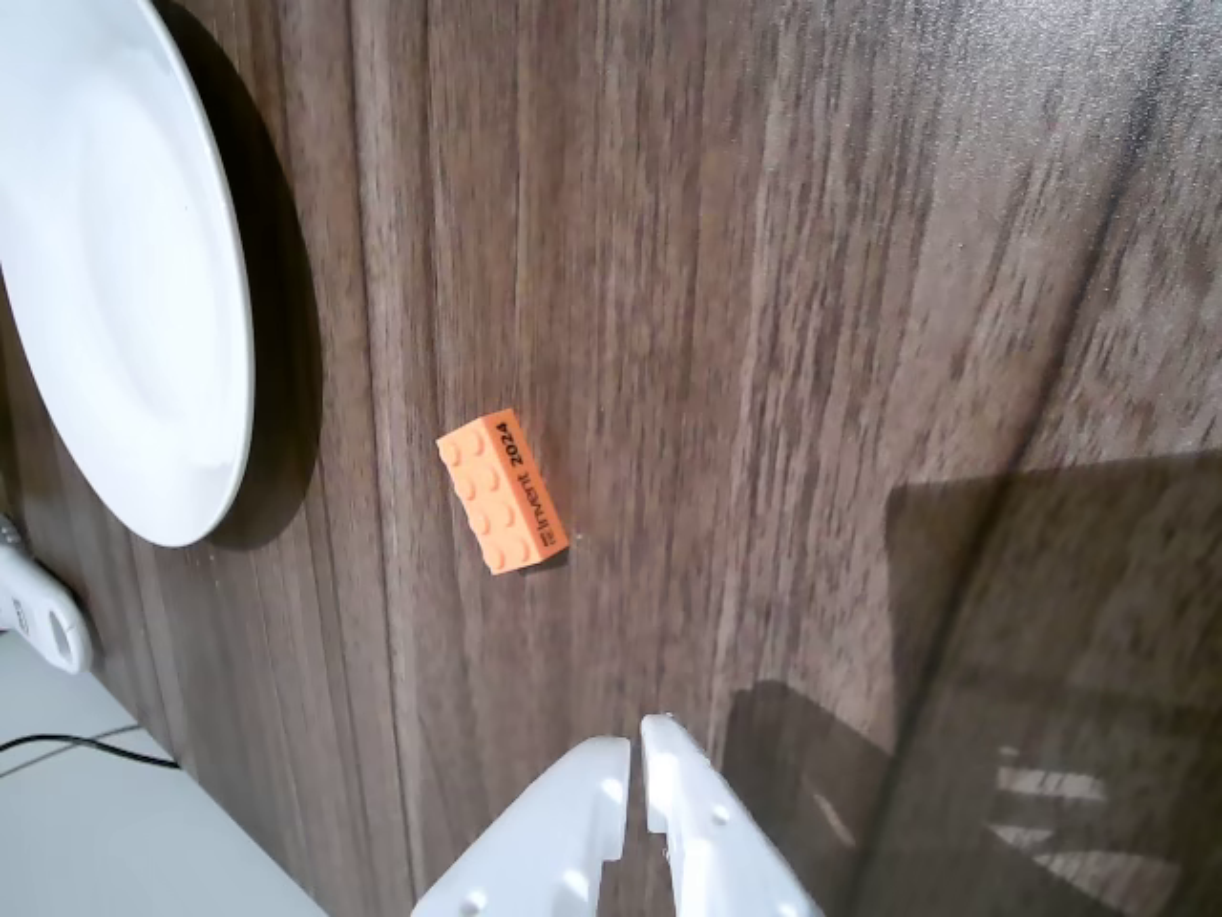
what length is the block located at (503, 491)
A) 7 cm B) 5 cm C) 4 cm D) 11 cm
C)
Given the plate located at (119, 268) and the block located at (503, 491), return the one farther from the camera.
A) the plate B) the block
A)
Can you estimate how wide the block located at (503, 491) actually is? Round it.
2 cm
